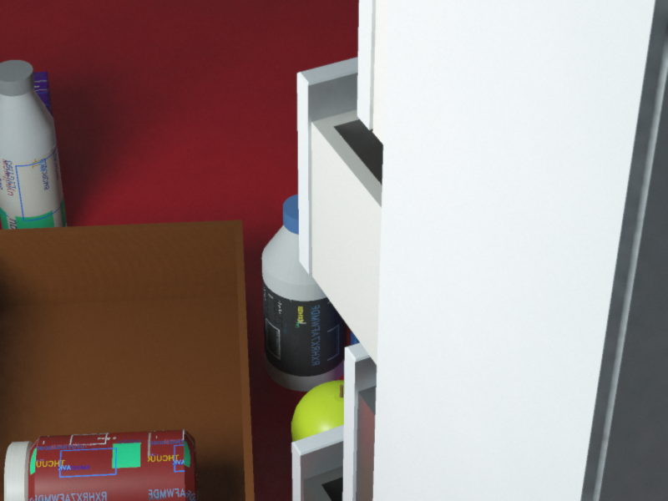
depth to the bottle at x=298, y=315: 1.17 m
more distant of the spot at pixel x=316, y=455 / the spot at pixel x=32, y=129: the spot at pixel x=32, y=129
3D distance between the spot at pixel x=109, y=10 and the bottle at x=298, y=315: 0.57 m
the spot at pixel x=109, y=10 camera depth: 1.63 m
